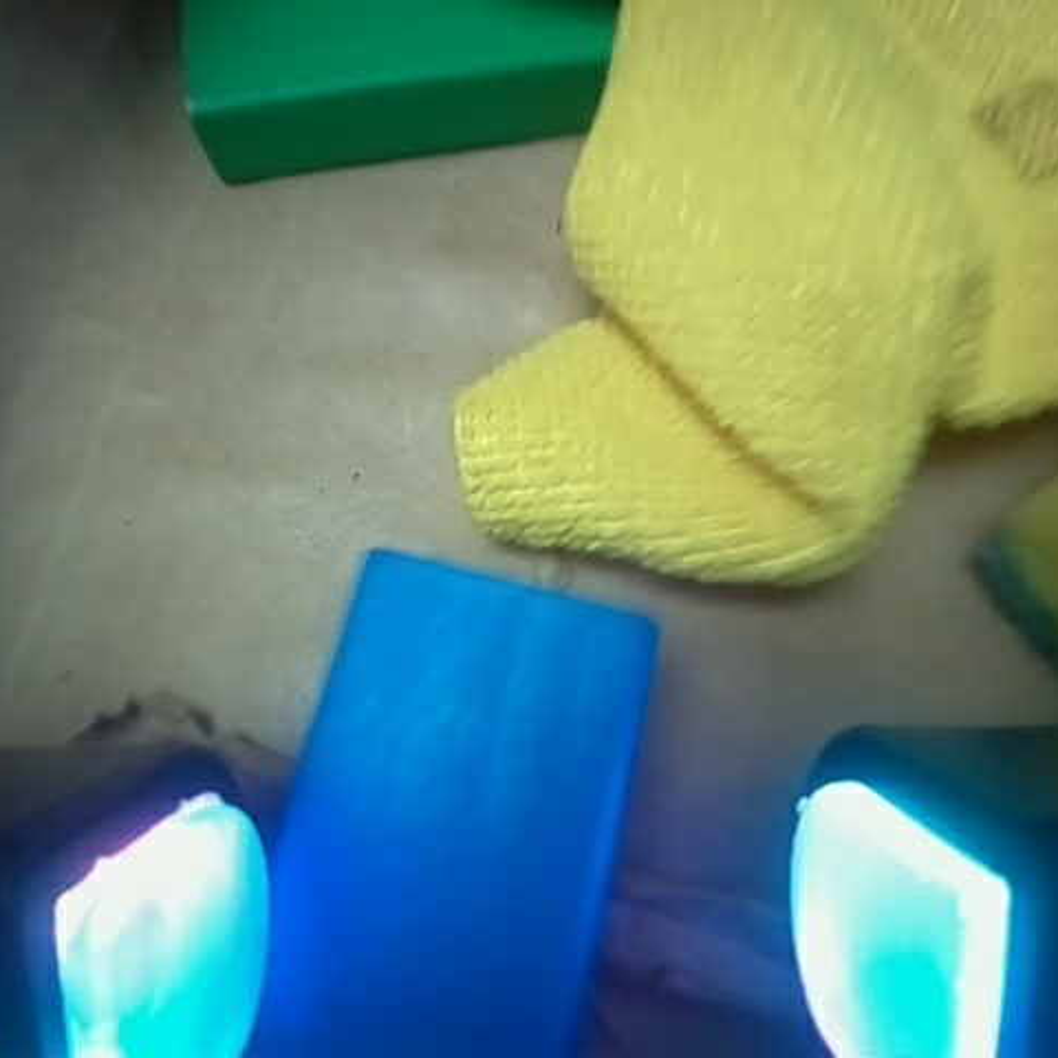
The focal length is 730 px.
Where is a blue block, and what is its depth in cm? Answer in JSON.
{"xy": [450, 836], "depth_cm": 6.3}
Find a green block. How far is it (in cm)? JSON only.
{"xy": [300, 87], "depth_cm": 9.6}
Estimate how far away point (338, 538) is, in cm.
9.2
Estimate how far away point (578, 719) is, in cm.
6.5
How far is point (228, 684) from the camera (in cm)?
8.6
